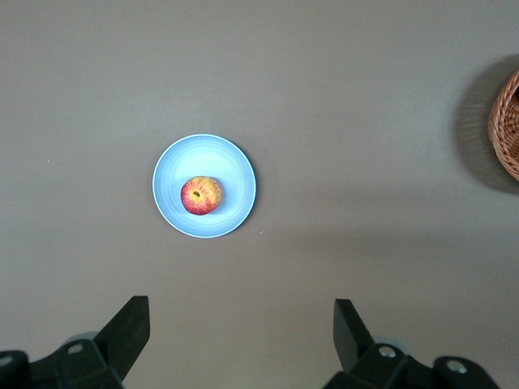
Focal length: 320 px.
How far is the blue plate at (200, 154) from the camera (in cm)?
61.8
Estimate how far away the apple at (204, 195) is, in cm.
58.4
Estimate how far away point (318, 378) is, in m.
0.667
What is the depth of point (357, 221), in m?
0.617
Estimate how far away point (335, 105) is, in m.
0.589
